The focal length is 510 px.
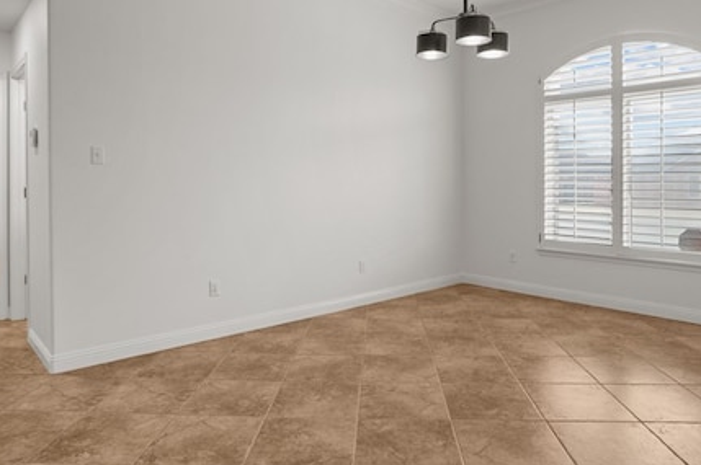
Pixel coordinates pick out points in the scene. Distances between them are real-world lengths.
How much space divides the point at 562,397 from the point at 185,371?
233 cm

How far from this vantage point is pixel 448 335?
4.13 m

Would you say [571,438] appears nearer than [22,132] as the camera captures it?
Yes

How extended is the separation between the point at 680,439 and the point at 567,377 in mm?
808

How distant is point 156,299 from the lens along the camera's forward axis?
12.4 feet

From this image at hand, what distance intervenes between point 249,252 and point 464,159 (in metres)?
3.03

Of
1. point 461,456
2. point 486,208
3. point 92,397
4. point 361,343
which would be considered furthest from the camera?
point 486,208

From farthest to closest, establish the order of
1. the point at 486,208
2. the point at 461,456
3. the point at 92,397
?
1. the point at 486,208
2. the point at 92,397
3. the point at 461,456

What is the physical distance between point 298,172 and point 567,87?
295 centimetres

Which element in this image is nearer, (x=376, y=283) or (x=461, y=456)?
(x=461, y=456)

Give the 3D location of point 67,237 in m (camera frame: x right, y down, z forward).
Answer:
(-1.84, 0.02, 3.37)

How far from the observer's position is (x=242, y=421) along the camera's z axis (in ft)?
8.85

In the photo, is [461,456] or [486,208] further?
[486,208]

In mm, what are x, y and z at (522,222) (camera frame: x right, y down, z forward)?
(1902, -118, 5560)

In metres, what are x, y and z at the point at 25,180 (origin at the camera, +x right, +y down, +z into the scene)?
(-2.78, -0.46, 4.39)

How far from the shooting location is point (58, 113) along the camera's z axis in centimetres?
329

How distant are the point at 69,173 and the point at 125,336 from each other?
46.6 inches

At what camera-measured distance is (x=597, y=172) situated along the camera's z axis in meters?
4.93

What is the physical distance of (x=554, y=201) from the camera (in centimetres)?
529

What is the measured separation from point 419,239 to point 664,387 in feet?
9.73

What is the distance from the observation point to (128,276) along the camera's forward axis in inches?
143

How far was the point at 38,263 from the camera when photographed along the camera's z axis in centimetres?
367

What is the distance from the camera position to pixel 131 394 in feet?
10.1
